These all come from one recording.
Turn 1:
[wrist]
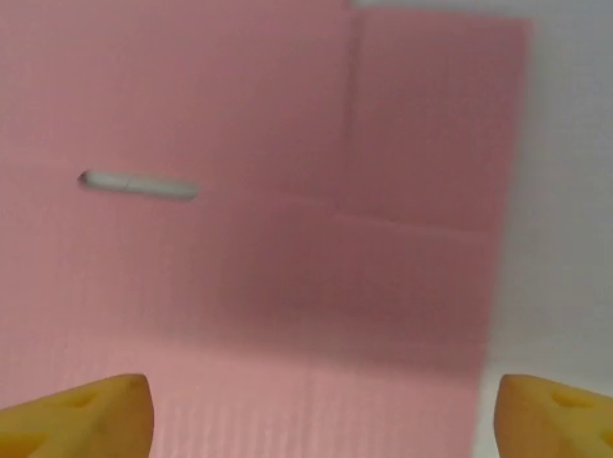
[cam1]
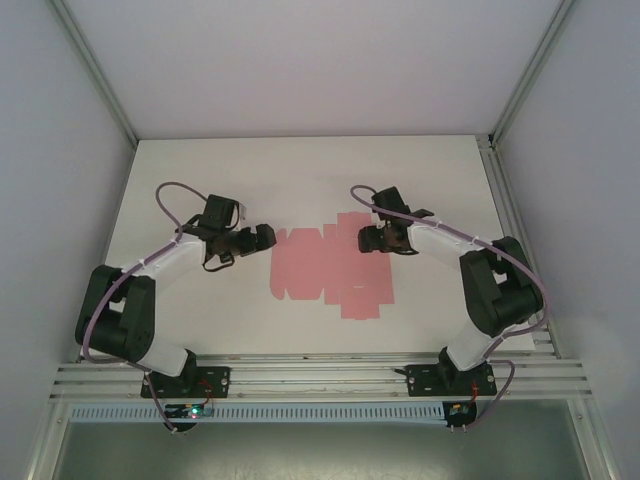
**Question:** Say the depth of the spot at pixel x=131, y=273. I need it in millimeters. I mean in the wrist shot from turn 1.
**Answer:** approximately 130 mm

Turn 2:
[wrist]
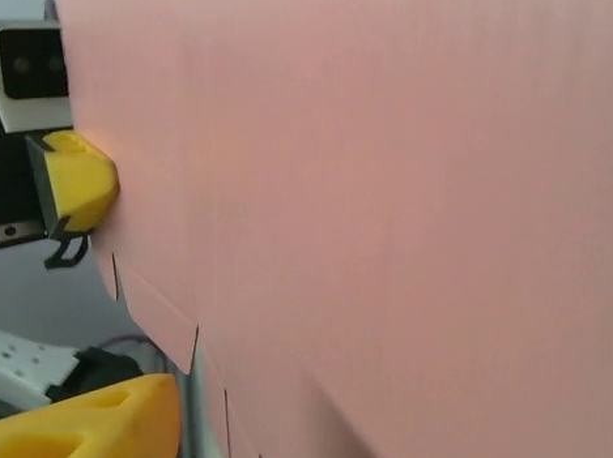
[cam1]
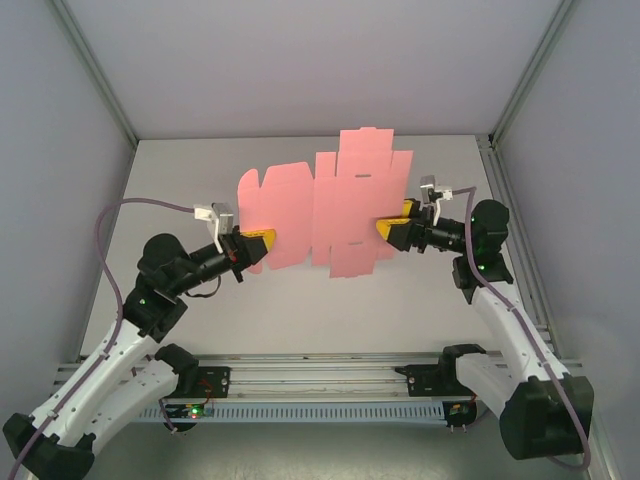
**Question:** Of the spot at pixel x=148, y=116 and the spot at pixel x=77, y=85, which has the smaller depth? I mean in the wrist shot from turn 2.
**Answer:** the spot at pixel x=148, y=116

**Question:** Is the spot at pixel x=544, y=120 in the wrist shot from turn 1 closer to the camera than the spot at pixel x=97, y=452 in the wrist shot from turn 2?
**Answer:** no

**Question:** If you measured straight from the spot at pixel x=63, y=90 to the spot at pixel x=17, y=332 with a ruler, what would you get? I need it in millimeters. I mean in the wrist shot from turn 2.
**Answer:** approximately 617 mm

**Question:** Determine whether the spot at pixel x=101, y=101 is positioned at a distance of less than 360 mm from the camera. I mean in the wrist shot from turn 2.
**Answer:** yes

